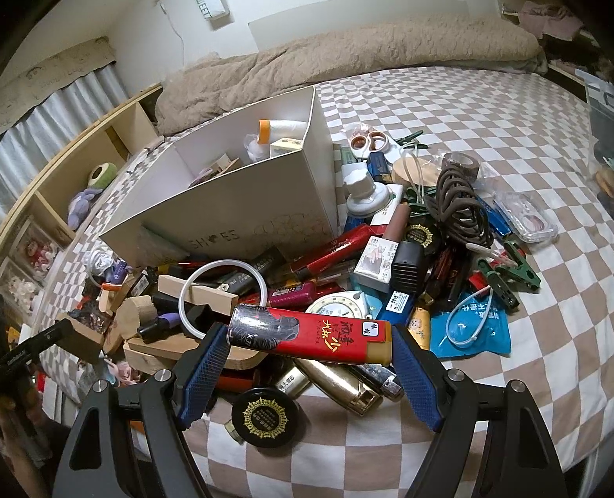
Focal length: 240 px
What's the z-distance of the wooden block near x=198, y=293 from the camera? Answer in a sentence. The depth of the wooden block near x=198, y=293 is 20.6 centimeters.
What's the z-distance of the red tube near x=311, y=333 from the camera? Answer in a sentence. The depth of the red tube near x=311, y=333 is 10.5 centimeters.
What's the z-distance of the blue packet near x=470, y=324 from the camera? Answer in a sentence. The depth of the blue packet near x=470, y=324 is 13.9 centimeters.
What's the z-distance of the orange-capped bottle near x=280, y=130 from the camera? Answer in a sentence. The depth of the orange-capped bottle near x=280, y=130 is 35.3 centimeters.
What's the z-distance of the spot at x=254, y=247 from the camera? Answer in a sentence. The depth of the spot at x=254, y=247 is 24.7 centimeters.
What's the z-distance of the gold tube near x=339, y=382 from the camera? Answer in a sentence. The depth of the gold tube near x=339, y=382 is 15.4 centimeters.
